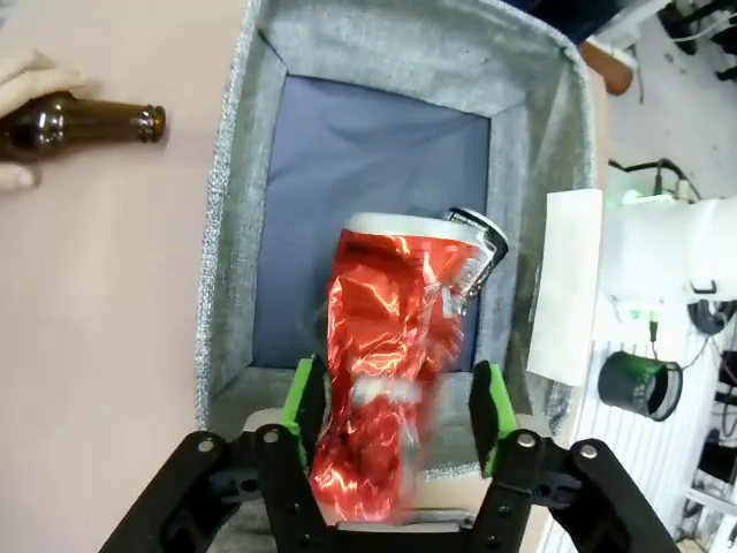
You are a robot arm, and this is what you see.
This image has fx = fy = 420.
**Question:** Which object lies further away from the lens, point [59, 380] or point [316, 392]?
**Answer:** point [59, 380]

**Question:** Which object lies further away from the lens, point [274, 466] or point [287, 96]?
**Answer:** point [287, 96]

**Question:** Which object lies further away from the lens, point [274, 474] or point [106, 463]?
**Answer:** point [106, 463]

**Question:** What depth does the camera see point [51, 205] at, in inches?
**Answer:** 9.6 inches

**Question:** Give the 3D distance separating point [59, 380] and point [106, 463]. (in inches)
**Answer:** 2.6 inches

